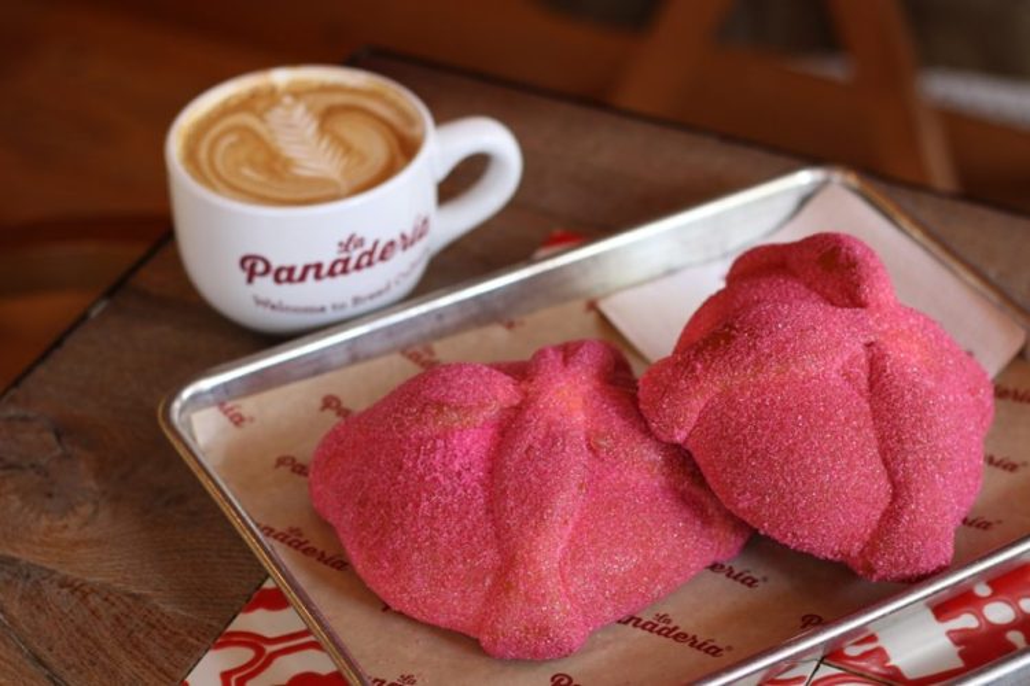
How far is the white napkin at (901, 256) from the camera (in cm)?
69.8
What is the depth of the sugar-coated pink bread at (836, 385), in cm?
52.8
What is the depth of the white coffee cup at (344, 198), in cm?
67.3
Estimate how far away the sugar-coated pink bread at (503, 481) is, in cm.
53.1
